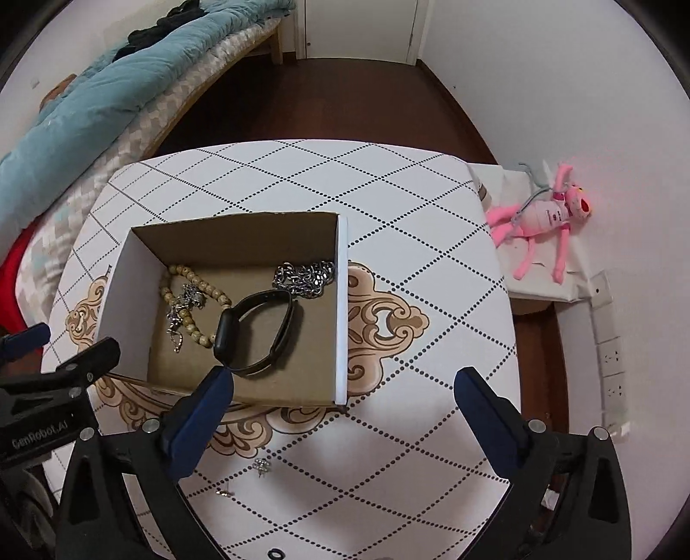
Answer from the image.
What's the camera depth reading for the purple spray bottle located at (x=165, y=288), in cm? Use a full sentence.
No purple spray bottle in view, so I can't say.
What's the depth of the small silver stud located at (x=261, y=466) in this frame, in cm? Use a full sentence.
The small silver stud located at (x=261, y=466) appears at a camera distance of 17 centimeters.
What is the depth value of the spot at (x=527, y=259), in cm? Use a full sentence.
The photo places the spot at (x=527, y=259) at a depth of 55 centimeters.
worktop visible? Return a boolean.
True
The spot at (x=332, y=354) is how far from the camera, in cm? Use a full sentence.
The estimated depth of the spot at (x=332, y=354) from the camera is 20 centimeters.
